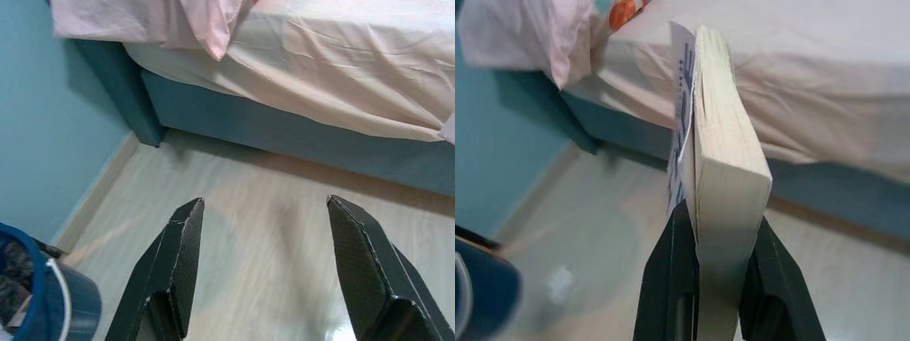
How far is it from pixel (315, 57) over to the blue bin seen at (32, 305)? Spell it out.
Six hundred sixteen millimetres.
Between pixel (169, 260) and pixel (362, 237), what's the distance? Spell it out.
Fifty-five millimetres.
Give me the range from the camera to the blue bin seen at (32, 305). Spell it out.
Four hundred fifty-two millimetres.
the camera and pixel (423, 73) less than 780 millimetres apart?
Yes.
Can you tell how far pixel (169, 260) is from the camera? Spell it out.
Seventy-seven millimetres.
